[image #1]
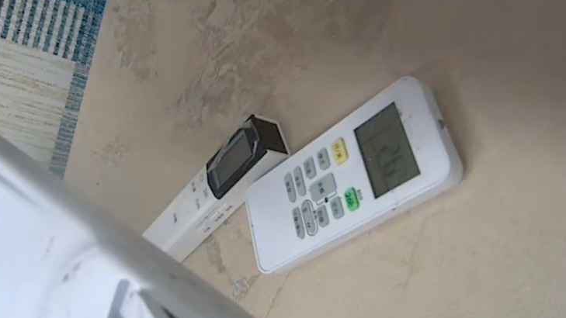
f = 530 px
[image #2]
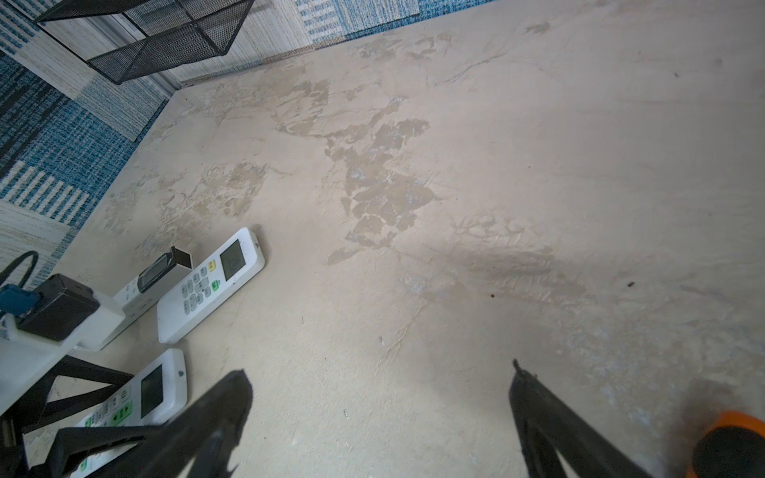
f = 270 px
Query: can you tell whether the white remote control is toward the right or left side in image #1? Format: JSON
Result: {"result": "right"}
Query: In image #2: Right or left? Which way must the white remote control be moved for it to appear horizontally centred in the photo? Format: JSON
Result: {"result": "right"}
